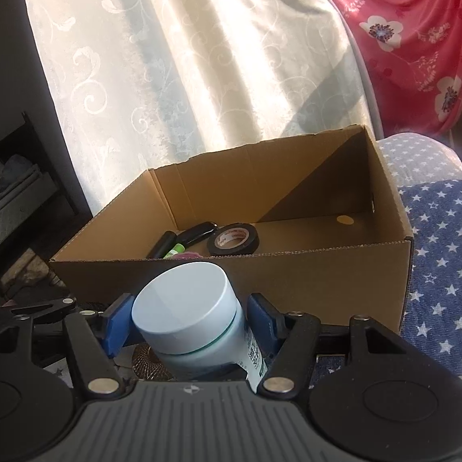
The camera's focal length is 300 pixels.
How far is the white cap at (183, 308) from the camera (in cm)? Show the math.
Physical span ≈ 3.7 cm
Opposite edges: (142, 334), (229, 281)
Span in the image = √((229 − 142)² + (334 − 281)²) = 102 px
Depth = focal length × physical span ÷ span in the image = 300 × 3.7 ÷ 102 = 10.9 cm
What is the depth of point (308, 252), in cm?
15.4
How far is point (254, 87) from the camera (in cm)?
92.9
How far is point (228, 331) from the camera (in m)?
0.105
